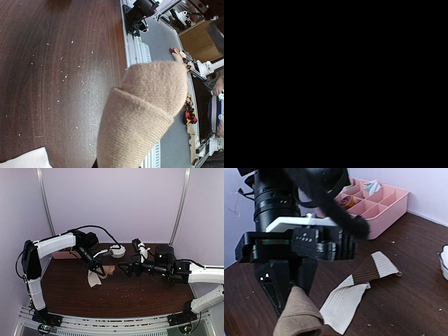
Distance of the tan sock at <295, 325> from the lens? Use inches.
5.3 in.
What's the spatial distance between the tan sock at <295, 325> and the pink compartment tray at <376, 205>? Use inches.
20.7 in.
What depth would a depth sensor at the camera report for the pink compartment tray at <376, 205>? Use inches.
23.3 in.
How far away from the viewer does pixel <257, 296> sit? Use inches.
19.0 in.
